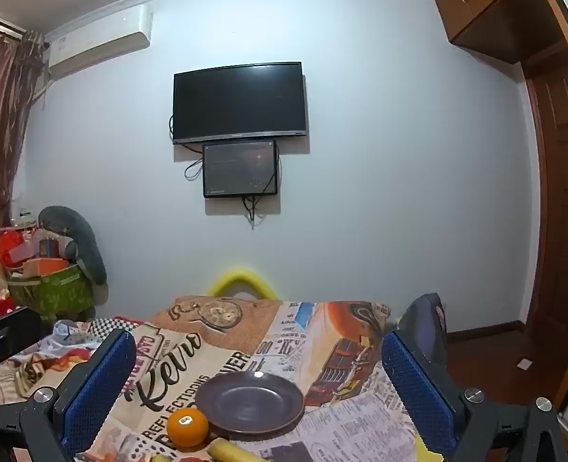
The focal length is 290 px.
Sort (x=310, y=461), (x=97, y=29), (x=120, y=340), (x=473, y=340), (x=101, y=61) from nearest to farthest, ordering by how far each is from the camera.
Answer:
(x=120, y=340) < (x=310, y=461) < (x=97, y=29) < (x=101, y=61) < (x=473, y=340)

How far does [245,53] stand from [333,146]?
2.506ft

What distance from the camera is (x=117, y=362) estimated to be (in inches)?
3.45

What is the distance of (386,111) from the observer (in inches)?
59.72

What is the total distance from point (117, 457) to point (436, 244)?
1.771 metres

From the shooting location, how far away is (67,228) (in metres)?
1.395

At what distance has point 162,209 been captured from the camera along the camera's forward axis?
1.572m

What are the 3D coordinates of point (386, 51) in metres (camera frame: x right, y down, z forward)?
(0.651, -1.110, 1.477)

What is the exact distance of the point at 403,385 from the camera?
9.3 cm

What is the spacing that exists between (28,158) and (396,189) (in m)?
2.578

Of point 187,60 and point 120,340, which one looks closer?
point 120,340

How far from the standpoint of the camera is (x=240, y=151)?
1.467 metres

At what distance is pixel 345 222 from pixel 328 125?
1.783ft

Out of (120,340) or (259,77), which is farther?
(259,77)

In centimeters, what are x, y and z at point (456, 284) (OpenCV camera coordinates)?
(111.6, 32.1, 161.4)

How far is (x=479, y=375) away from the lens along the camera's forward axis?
1.268 meters

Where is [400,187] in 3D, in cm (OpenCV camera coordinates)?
(66.1, -25.3, 155.8)

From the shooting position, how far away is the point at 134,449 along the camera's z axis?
30.3 cm

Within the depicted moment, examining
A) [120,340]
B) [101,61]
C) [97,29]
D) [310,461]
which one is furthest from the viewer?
[101,61]

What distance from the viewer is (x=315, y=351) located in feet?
2.081

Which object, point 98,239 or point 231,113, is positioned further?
point 98,239

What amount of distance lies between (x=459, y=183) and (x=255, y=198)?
1.248 metres

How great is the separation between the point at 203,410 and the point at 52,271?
144.0 centimetres
